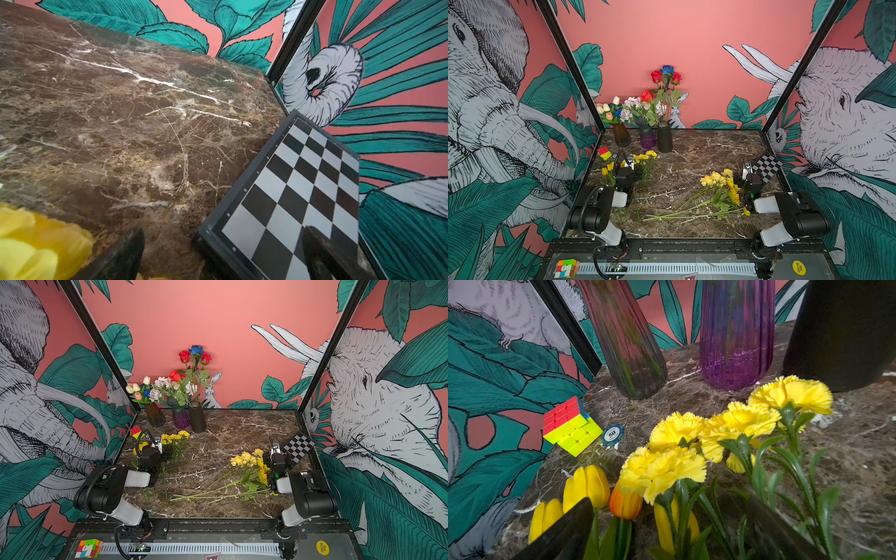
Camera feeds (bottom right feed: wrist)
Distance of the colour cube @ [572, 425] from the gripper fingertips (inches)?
7.5 inches.
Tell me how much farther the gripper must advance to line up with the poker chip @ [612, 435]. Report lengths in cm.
14.8 centimetres.
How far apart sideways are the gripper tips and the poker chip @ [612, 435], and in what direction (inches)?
Left: 3.5 inches.
